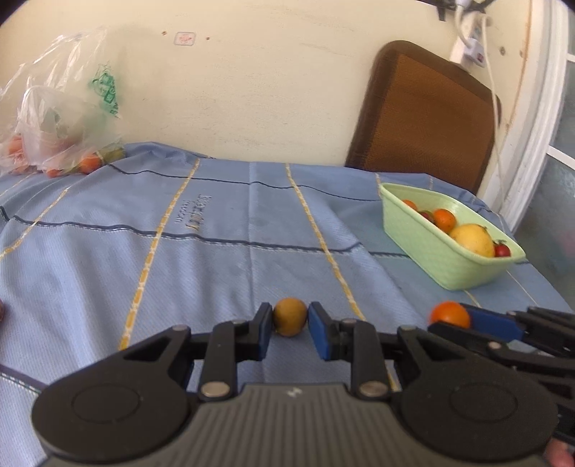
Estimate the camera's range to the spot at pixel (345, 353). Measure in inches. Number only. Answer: 4.0
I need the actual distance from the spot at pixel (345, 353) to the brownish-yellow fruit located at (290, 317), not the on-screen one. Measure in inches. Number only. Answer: 2.1
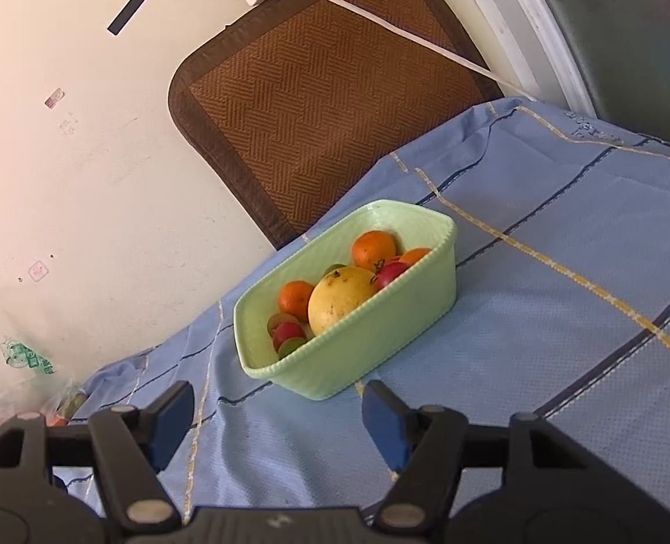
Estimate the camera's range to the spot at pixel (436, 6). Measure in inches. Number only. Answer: 19.7
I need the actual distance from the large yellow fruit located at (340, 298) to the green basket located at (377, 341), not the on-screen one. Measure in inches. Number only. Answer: 1.5
